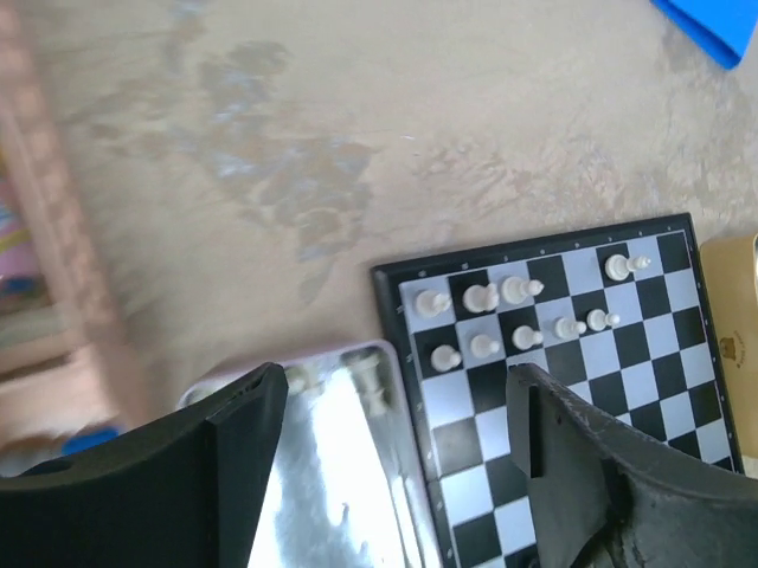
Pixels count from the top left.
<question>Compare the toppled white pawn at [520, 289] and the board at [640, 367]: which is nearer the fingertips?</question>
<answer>toppled white pawn</answer>
